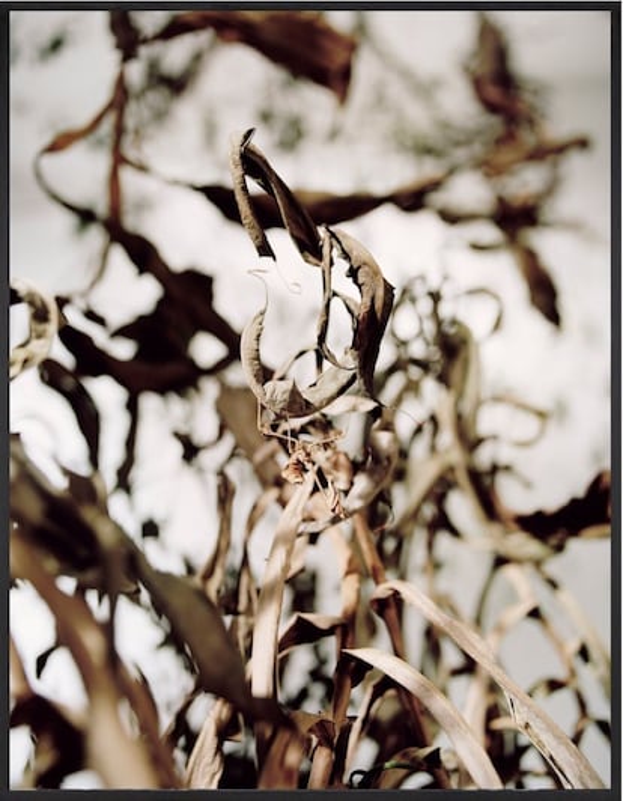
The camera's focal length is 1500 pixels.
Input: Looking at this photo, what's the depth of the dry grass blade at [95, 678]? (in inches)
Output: Approximately 24.7 in.
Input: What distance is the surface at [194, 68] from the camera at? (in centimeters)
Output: Approximately 64.2 cm.
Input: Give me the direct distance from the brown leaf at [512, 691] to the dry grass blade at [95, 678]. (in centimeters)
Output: Approximately 17.4 cm.
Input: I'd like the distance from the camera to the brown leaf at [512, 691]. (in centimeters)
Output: Approximately 62.2 cm.
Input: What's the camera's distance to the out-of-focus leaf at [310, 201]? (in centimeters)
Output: Approximately 63.7 cm.
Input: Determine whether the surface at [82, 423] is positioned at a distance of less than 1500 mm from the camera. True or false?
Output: True.
